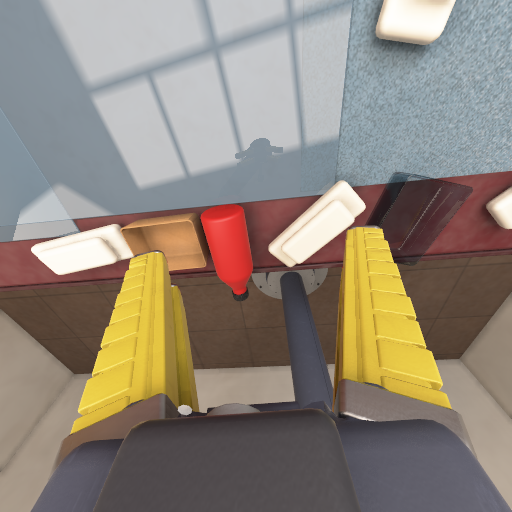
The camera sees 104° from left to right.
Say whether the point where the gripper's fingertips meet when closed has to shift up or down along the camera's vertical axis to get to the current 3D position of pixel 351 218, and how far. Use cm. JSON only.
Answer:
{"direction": "up", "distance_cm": 8.0}

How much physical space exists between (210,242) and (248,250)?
0.085 m

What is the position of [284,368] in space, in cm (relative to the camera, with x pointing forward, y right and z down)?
(212.5, 30.4, 120.0)

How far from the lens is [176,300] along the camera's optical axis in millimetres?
137

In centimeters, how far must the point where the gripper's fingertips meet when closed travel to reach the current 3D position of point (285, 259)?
34.6

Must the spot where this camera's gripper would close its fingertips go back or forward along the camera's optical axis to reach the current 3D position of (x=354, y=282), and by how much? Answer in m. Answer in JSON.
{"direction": "back", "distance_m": 0.060}

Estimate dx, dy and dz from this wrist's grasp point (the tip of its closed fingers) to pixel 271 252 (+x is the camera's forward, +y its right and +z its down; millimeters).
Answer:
(329, 37, -14)

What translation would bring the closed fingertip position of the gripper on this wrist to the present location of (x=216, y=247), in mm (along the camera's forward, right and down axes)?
(261, -81, -23)

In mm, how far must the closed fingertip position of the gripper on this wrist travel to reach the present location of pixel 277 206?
326

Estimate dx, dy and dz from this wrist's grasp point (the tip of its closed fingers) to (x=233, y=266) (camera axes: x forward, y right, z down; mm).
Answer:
(283, -49, 17)

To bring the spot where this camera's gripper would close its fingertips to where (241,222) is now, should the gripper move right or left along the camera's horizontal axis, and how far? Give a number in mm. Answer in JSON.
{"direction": "left", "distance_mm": 29}

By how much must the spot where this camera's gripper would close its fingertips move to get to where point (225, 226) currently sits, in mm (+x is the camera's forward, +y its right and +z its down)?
(233, -58, -62)

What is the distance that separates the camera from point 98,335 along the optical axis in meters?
1.918

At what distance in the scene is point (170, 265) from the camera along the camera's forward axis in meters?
0.488

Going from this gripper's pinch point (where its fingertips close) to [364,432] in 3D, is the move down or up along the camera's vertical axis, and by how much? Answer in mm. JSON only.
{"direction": "down", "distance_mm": 31}

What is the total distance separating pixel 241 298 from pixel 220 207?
0.234 meters

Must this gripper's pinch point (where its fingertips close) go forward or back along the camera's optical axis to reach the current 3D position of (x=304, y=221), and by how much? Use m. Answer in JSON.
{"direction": "forward", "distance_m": 0.281}

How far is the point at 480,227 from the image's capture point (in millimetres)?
466

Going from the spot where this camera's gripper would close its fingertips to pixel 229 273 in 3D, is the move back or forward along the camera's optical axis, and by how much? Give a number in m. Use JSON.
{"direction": "forward", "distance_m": 0.293}

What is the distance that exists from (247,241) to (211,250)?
0.079 metres
